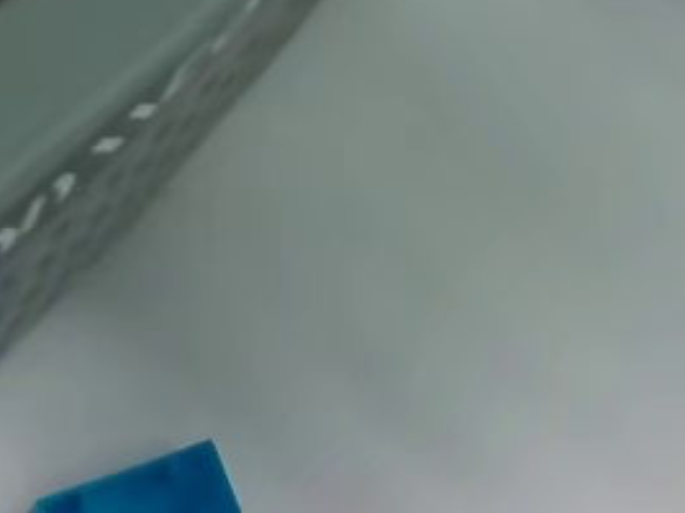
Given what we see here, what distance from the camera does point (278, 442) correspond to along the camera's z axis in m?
0.269

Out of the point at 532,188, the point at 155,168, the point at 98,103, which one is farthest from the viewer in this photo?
the point at 532,188

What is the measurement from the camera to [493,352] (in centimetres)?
29.3

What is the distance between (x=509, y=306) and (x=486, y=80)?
1.94 inches

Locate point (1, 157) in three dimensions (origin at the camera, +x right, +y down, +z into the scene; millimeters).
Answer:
(-22, -6, 100)

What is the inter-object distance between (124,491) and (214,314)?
3.9 centimetres

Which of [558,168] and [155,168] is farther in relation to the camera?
[558,168]

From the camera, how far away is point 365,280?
11.35 inches

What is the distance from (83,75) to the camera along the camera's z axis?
0.344 feet

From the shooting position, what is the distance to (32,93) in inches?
4.04

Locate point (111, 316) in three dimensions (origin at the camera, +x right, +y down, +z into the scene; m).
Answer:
(-0.039, 0.010, 0.266)

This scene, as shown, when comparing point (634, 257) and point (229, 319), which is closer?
point (229, 319)

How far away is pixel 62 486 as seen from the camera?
0.826ft

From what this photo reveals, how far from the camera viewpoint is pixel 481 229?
0.303 m

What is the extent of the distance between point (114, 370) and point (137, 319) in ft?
0.034

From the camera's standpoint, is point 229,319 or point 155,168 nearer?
point 155,168

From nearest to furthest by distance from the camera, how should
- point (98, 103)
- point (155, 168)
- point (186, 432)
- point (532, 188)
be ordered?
point (98, 103), point (155, 168), point (186, 432), point (532, 188)

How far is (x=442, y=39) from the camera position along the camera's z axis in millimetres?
318

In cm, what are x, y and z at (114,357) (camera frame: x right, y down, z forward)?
(-3.9, 1.7, 26.3)

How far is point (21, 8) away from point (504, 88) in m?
0.222

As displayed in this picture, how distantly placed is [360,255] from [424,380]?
0.084 ft

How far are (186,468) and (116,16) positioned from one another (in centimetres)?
15.4

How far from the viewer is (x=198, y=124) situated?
0.236 m
